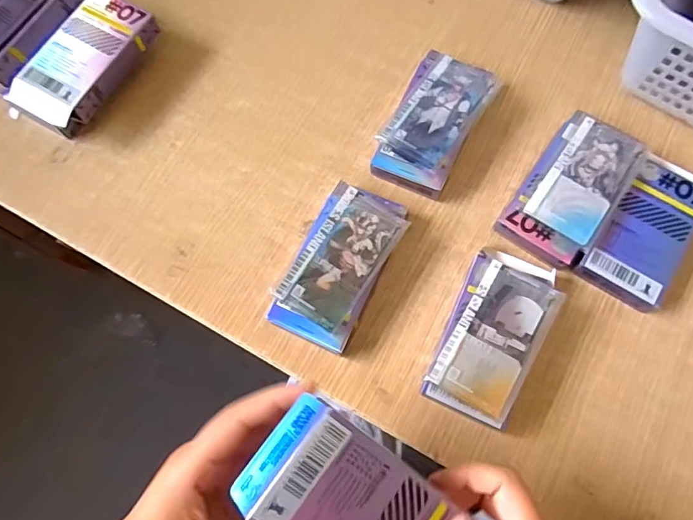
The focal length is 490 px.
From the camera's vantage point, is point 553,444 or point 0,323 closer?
point 553,444

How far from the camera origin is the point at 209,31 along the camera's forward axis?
18.12 inches

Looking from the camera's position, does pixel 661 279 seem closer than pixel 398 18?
Yes

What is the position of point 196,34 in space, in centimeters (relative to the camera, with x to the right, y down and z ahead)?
(-14.2, -21.3, 45.9)

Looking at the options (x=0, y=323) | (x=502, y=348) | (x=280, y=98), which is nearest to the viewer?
(x=502, y=348)

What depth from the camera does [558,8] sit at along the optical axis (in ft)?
1.531

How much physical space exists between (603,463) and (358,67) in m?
0.375

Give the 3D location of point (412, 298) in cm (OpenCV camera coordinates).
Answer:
(5.1, 3.0, 37.9)

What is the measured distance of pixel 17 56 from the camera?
396 millimetres

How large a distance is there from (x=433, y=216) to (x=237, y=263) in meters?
0.164

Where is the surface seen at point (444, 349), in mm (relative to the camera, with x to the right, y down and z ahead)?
(67, 62, 336)

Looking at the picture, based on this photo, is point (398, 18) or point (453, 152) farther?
point (398, 18)

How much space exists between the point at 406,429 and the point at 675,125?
34.6 centimetres

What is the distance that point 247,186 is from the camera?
1.342 ft

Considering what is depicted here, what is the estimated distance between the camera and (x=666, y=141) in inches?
16.52

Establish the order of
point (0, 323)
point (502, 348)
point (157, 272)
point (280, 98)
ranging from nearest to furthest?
point (502, 348) < point (157, 272) < point (280, 98) < point (0, 323)

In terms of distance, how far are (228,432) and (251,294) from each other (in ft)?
0.511

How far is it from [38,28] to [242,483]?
411 mm

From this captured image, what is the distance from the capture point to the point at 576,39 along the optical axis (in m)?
0.456

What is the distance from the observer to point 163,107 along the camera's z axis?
435 mm

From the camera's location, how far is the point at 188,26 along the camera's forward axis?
461 mm

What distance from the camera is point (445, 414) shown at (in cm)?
35.1

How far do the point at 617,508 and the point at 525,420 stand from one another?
7.9 centimetres
